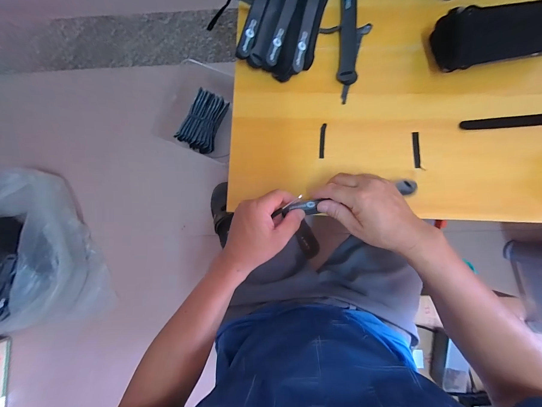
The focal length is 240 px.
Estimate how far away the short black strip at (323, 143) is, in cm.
40.8
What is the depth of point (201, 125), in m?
0.86
